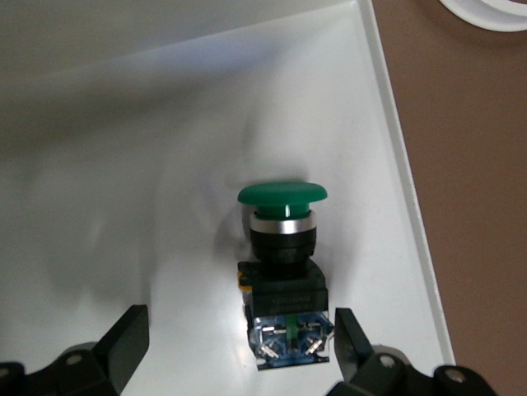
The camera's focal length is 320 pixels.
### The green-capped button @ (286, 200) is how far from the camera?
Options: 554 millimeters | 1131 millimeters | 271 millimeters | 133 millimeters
133 millimeters

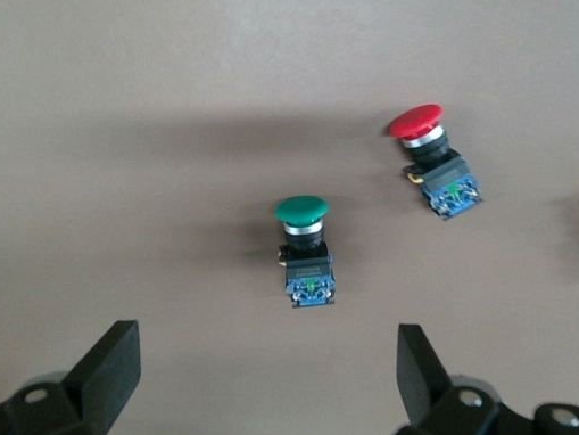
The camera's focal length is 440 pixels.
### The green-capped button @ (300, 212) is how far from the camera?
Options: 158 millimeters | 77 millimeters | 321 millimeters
321 millimeters

